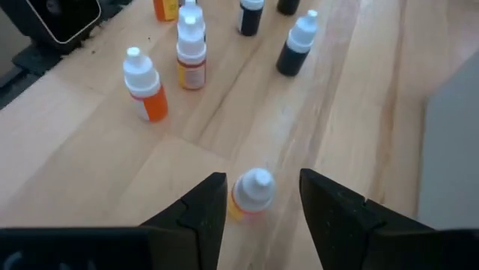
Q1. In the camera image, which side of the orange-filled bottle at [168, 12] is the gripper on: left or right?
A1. right

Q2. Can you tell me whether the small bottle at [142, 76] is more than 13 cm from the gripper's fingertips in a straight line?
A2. no

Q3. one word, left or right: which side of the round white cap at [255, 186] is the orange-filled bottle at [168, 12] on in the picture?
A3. left

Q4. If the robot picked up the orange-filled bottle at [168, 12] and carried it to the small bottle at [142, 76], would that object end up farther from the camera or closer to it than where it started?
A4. closer

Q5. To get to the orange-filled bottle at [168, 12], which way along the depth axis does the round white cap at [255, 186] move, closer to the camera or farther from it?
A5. farther

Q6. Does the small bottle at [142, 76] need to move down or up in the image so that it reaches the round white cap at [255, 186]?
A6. down

